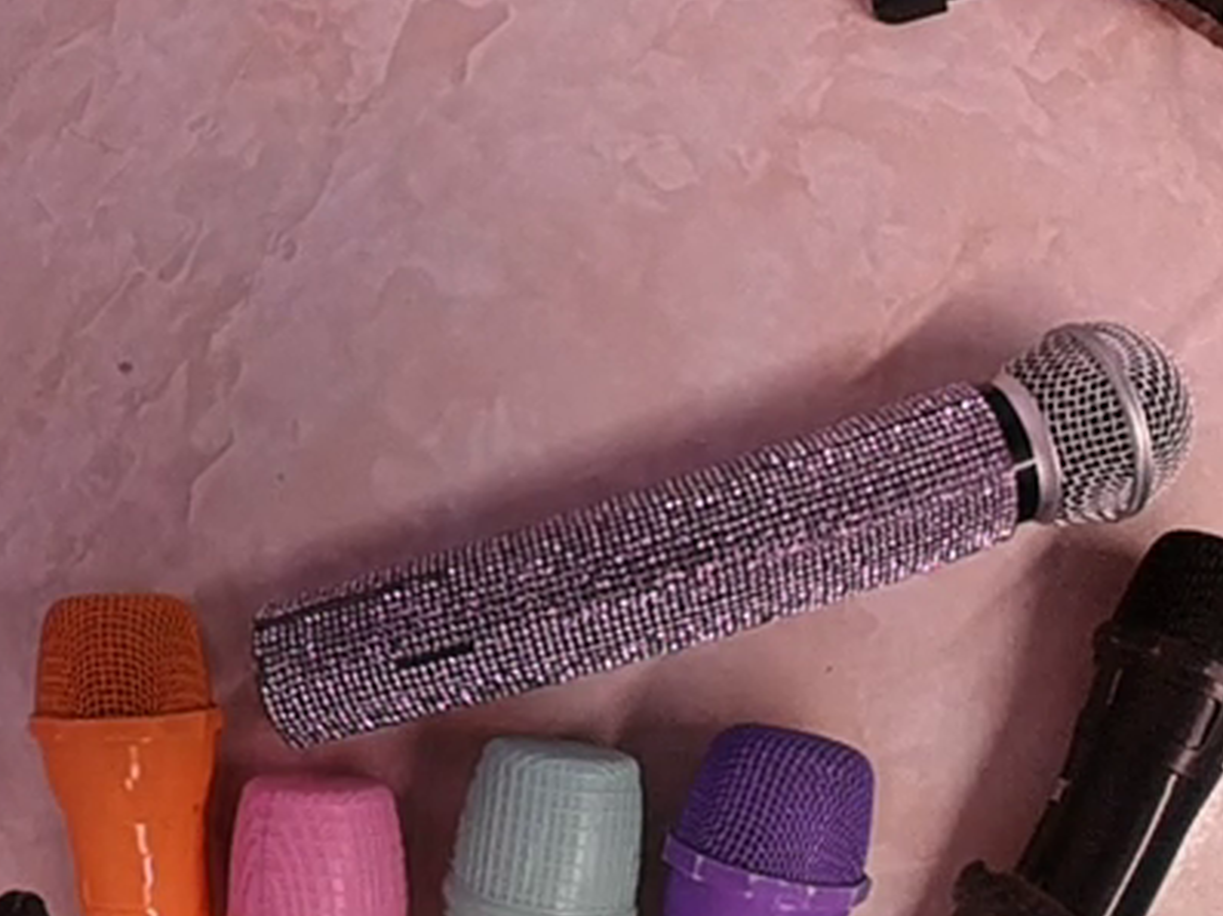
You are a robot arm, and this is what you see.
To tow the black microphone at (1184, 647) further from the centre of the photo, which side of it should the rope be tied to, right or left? right
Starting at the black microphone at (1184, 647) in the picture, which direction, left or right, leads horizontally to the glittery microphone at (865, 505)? left
